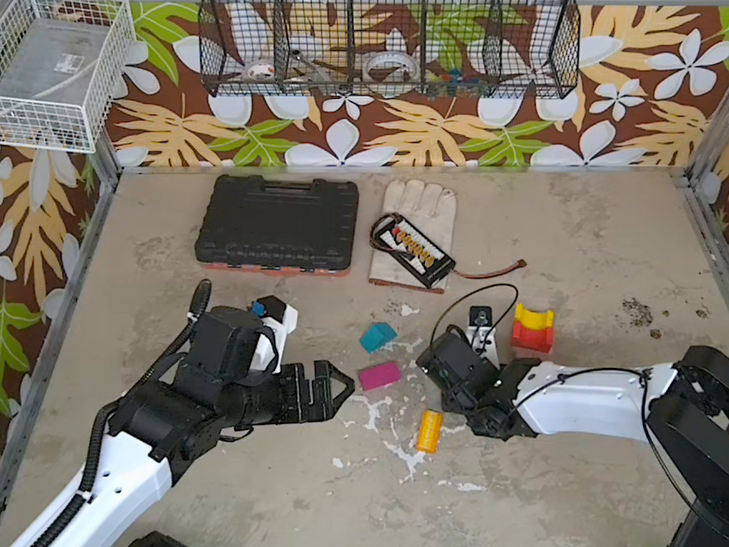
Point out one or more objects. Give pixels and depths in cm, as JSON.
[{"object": "orange cylinder wood block", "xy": [427, 435], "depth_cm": 88.1}, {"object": "black plastic tool case", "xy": [247, 222], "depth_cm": 109.4}, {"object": "red black cable with plug", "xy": [522, 263], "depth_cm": 108.4}, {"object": "magenta wood block", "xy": [385, 374], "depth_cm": 96.2}, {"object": "white work glove", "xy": [430, 208], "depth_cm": 115.1}, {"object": "teal wood block", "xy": [373, 339], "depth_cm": 97.7}]
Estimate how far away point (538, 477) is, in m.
0.859
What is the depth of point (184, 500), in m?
0.840
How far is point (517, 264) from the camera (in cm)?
108.4
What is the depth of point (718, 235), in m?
1.193
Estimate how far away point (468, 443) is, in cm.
88.8
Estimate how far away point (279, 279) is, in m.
1.066
